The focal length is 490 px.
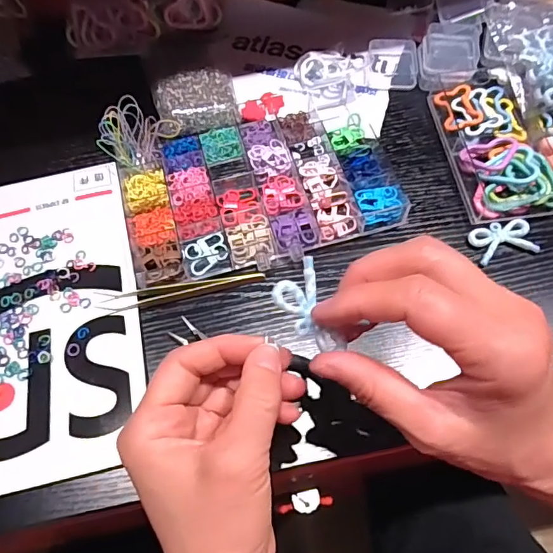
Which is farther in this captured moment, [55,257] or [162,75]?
[162,75]

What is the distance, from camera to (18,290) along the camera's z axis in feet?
1.180

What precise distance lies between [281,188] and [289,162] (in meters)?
0.023

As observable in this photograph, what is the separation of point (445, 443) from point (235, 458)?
9.2 centimetres

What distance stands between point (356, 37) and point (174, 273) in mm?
295

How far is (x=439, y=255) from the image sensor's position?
0.693ft

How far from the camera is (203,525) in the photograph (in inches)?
8.14

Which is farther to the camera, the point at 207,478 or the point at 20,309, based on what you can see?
the point at 20,309

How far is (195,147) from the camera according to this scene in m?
0.408

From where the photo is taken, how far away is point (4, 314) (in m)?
0.352

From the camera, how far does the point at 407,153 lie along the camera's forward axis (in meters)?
0.406

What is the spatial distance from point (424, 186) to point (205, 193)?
0.176 m

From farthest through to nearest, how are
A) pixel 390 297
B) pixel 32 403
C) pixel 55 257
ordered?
pixel 55 257
pixel 32 403
pixel 390 297

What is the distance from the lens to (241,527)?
20.7cm

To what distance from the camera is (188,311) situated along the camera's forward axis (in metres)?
0.351

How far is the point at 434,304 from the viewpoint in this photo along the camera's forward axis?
0.639ft

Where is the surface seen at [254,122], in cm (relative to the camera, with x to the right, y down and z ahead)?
(-1.9, -13.4, 42.2)

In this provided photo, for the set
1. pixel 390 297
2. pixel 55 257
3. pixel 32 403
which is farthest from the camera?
pixel 55 257

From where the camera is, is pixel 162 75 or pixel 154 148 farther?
pixel 162 75

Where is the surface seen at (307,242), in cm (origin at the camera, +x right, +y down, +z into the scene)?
(2.3, -2.5, 36.4)

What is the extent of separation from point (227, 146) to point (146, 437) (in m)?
0.260

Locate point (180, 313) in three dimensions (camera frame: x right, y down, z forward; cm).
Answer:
(-6.9, 2.7, 35.0)

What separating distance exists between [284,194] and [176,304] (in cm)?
11.8
